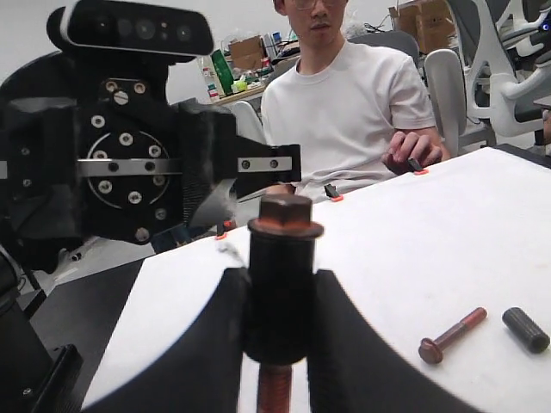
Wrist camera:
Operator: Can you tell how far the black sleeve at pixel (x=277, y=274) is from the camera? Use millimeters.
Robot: 106 mm
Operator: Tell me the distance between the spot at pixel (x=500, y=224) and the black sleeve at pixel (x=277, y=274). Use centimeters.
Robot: 44 cm
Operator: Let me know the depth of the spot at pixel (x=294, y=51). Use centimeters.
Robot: 222 cm
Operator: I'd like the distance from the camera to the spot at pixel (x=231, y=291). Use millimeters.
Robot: 103 mm
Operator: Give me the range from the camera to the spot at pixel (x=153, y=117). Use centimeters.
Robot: 19 cm
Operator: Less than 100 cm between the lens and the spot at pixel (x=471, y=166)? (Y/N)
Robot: Y
